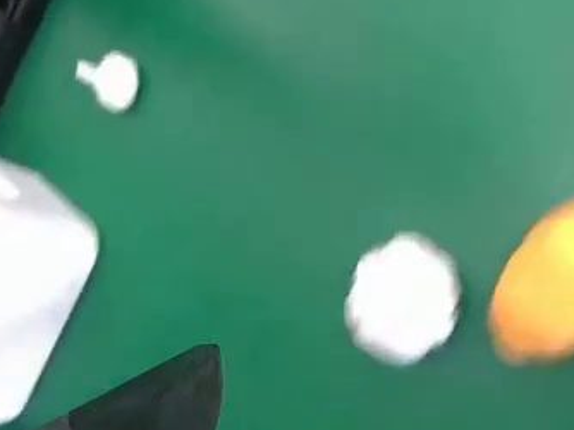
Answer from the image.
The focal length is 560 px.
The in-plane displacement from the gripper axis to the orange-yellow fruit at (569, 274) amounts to 7.7 centimeters to the right and 2.5 centimeters down.
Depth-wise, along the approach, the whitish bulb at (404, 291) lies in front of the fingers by 15.2 centimeters.
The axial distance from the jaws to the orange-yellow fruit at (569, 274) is 12.0 centimeters.
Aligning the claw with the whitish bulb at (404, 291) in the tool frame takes 1.2 centimeters to the right and 4.6 centimeters down.
